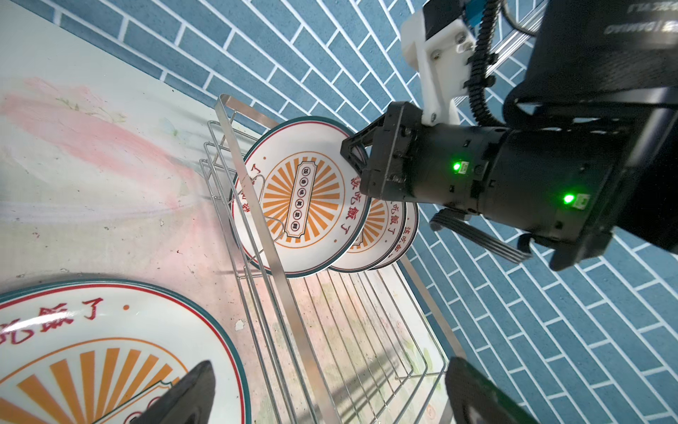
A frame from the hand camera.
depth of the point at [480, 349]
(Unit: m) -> About 0.626 m
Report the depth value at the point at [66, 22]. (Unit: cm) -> About 33.4 cm
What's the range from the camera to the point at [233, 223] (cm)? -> About 27.7 cm
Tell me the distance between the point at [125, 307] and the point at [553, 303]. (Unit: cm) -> About 77.6 cm
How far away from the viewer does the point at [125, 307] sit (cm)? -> About 18.8 cm
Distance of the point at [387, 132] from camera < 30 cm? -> Yep
